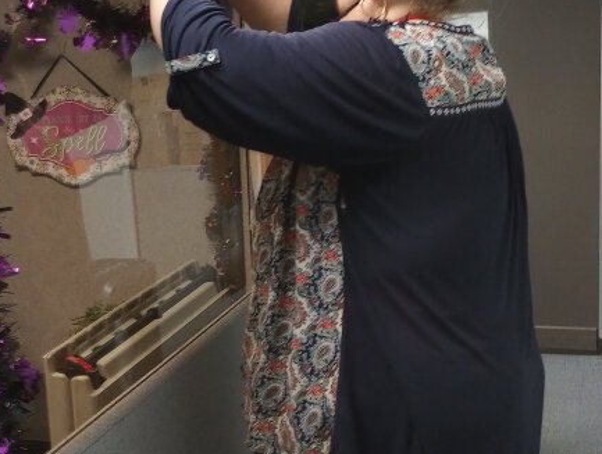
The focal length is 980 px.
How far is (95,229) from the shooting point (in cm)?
134

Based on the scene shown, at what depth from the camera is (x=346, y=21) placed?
114cm

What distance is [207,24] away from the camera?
1.05 m

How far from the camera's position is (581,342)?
13.3 ft

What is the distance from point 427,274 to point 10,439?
0.53 m

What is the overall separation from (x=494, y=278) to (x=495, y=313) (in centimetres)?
4

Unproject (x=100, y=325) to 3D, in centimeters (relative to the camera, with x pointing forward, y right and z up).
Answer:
(135, -28, -14)

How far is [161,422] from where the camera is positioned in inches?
57.2

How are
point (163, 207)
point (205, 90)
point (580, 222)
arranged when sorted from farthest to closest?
1. point (580, 222)
2. point (163, 207)
3. point (205, 90)

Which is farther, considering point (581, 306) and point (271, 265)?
point (581, 306)

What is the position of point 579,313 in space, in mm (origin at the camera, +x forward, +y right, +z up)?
(4033, 1110, -346)

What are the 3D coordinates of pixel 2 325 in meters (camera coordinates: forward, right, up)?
(1.02, -0.32, -0.11)

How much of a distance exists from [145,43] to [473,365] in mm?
656

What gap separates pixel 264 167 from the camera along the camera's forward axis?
1.93m

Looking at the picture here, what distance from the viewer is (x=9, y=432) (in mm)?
1029

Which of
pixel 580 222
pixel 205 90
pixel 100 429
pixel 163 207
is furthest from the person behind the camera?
pixel 580 222

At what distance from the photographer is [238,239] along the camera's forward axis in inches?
73.6

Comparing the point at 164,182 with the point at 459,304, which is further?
the point at 164,182

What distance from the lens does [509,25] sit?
12.8ft

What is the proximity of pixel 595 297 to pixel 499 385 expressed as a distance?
9.49 feet

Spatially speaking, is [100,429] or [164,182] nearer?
[100,429]

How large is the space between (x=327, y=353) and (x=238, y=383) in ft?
1.82

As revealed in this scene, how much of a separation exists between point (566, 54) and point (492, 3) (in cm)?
35
